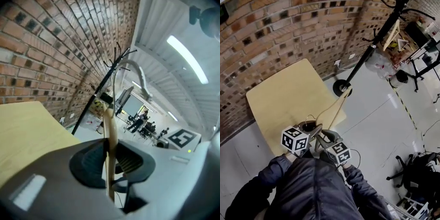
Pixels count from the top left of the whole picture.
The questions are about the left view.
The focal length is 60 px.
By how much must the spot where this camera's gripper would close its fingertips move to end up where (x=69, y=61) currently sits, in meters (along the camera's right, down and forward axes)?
(-0.338, -0.442, 0.294)

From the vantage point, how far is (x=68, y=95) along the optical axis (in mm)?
664

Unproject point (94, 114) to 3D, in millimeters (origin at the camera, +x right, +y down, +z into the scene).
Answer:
(-343, 92, 1432)

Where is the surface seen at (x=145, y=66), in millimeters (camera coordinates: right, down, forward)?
(1412, -1738, 2088)

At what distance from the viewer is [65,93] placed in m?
0.598

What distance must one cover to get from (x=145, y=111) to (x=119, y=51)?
12.647 feet

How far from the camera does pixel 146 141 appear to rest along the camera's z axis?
11.415 ft

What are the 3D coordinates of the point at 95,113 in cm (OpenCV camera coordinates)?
(-33.2, 8.2, 142.8)

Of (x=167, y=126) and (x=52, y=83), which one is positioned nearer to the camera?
(x=52, y=83)

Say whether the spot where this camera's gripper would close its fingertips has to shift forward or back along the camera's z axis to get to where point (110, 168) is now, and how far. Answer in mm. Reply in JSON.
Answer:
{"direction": "back", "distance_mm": 27}

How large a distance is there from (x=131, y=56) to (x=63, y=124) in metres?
2.965

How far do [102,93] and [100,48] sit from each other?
4.588ft

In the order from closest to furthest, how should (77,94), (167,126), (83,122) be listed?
(77,94) → (83,122) → (167,126)

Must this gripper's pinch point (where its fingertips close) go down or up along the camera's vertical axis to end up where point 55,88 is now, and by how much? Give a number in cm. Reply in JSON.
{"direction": "up", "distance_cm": 23.4}

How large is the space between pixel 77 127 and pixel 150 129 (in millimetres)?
4642

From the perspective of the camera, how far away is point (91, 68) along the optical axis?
28.09 inches

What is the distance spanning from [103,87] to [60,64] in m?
1.399

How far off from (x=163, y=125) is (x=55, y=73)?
18.323ft

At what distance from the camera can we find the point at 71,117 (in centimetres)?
108.5

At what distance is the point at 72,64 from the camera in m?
0.447

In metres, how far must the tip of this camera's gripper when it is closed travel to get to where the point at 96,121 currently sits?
1.566

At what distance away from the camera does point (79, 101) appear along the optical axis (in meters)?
0.992

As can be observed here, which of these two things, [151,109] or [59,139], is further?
[151,109]

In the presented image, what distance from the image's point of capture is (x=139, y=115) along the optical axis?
3.997 metres

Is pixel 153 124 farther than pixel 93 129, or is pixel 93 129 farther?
pixel 153 124

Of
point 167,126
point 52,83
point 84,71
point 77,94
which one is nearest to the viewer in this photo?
point 52,83

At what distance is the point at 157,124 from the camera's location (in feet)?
12.648
